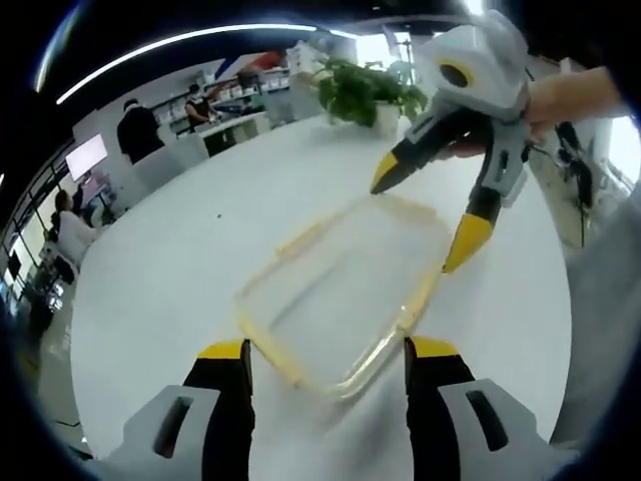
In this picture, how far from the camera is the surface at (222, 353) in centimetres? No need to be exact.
8

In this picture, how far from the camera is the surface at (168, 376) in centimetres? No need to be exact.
14

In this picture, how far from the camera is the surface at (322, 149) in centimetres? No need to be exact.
58

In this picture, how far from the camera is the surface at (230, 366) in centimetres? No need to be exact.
7

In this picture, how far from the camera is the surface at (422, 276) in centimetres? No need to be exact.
21

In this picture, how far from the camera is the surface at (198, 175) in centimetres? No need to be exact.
63

